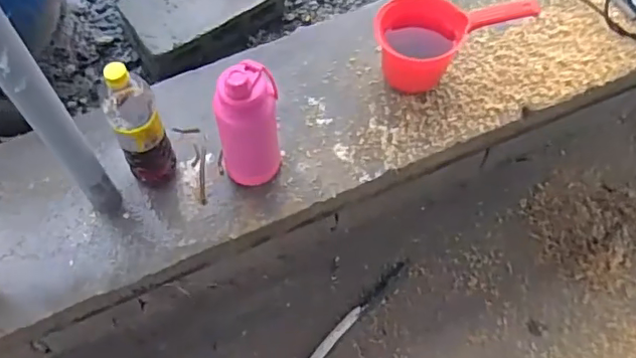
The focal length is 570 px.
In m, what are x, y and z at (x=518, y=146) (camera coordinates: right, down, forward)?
(0.519, -0.088, 1.553)

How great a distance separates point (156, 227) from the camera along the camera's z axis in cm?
92.2

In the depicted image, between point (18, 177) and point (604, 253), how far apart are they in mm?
1305

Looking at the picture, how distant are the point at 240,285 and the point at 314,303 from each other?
0.596ft

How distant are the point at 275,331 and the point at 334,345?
139 millimetres

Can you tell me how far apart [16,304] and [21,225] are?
0.127 metres

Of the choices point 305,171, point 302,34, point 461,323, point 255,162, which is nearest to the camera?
point 255,162

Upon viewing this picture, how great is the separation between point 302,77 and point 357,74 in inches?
4.07

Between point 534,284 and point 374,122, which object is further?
point 534,284

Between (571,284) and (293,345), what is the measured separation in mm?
667

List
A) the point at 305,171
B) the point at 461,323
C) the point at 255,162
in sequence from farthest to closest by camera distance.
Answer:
the point at 461,323 > the point at 305,171 > the point at 255,162

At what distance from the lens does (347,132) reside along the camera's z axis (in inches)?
40.05

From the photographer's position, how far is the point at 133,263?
0.896m

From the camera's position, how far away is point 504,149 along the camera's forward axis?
1549 mm

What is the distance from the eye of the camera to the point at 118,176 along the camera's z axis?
0.973 metres

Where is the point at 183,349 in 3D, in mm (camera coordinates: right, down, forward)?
(-312, 390, 1293)

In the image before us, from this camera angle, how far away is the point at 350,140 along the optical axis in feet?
3.314

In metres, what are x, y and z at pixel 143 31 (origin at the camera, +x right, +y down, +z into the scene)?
(-0.427, -0.358, 1.332)

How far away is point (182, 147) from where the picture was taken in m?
0.991

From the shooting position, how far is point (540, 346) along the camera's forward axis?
1.351m

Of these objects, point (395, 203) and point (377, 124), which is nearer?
point (377, 124)

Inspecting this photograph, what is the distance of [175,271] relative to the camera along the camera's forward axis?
3.100 ft

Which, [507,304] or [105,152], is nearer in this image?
[105,152]
